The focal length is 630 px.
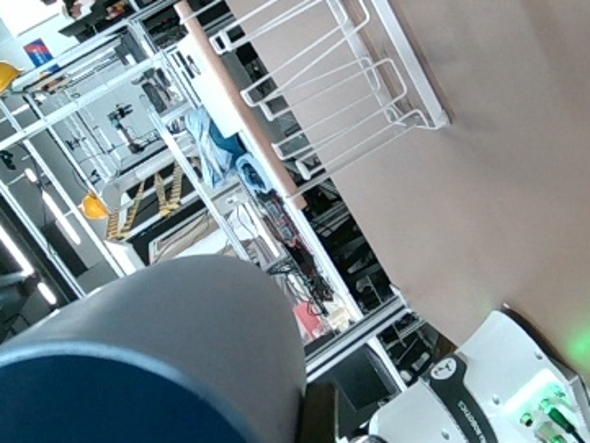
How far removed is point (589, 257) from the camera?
57.1cm

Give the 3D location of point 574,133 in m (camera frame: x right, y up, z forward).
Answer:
(0.217, 0.069, 0.474)

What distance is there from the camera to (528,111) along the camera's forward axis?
0.516 m

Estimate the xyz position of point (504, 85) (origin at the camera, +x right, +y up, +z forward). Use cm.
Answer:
(18.0, 11.7, 52.7)

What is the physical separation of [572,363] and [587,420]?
0.289 ft

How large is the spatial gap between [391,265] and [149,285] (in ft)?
4.446

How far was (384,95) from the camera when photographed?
2.620 ft

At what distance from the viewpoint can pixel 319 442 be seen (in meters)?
0.132

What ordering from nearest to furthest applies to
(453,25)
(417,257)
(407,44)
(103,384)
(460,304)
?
1. (103,384)
2. (453,25)
3. (407,44)
4. (460,304)
5. (417,257)

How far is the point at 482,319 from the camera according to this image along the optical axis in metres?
1.038

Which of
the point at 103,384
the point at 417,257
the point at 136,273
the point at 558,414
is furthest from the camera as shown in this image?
the point at 417,257

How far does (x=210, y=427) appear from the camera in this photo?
0.210m

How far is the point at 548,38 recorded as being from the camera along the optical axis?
43.3 centimetres

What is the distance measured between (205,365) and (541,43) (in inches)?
15.91

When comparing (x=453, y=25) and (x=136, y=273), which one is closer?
(x=136, y=273)

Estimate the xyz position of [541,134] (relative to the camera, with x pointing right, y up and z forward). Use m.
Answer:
(0.210, 0.074, 0.521)

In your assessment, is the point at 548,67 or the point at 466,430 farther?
the point at 466,430

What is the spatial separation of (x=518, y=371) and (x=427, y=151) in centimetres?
31.1

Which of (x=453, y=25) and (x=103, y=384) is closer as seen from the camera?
(x=103, y=384)

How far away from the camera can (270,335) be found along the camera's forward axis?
0.520ft

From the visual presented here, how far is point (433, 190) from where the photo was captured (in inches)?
34.32

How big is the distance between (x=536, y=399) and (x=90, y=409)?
29.12 inches
